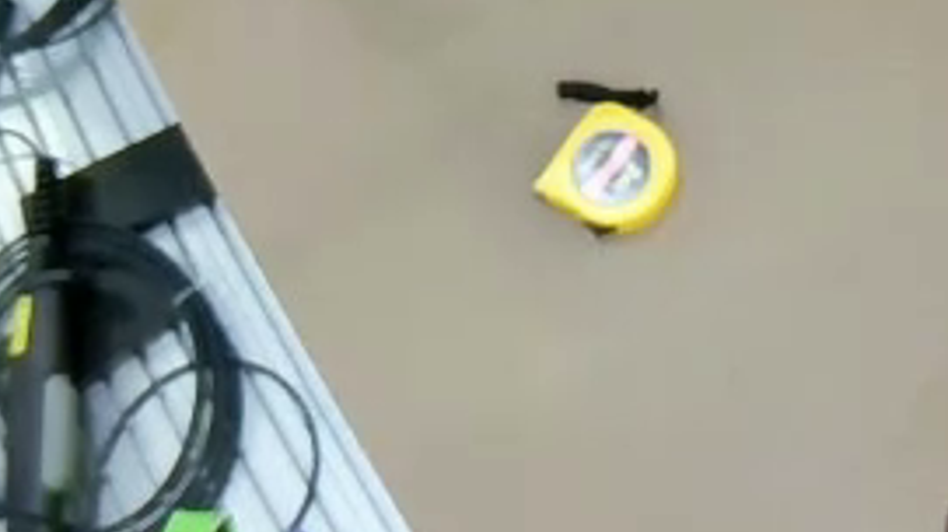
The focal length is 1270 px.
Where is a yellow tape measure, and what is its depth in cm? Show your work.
Location: (617, 173)
Edges: (599, 232), (620, 94)
Size in the image = √((620 − 599)² + (232 − 94)²) = 140 px
Actual size ≈ 7.1 cm
Distance from the camera = focal length × actual size ÷ size in the image = 1270 × 7.1 ÷ 140 = 64.4 cm
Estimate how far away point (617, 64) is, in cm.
66.2
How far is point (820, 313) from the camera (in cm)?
60.0
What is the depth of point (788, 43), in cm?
65.2
